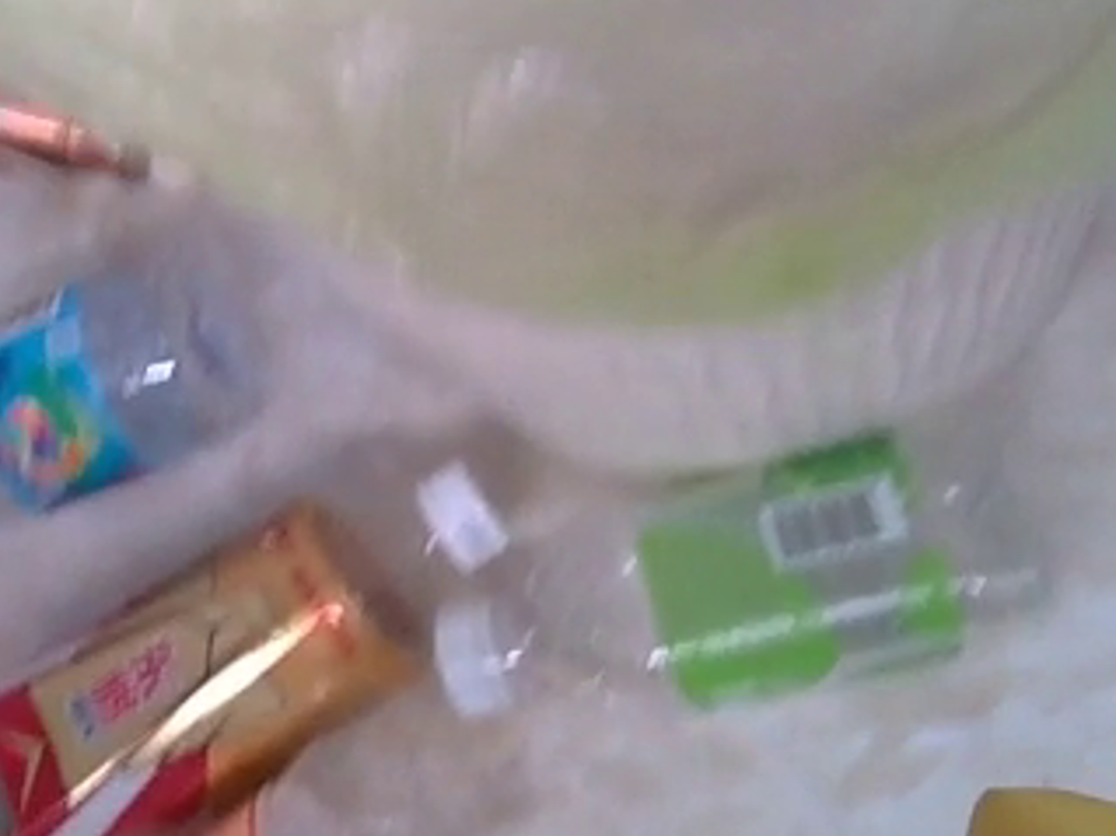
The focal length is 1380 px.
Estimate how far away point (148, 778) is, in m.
0.39
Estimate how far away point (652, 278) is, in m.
0.22
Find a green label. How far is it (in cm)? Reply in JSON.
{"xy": [743, 561], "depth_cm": 35.5}
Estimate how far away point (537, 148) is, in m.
0.18
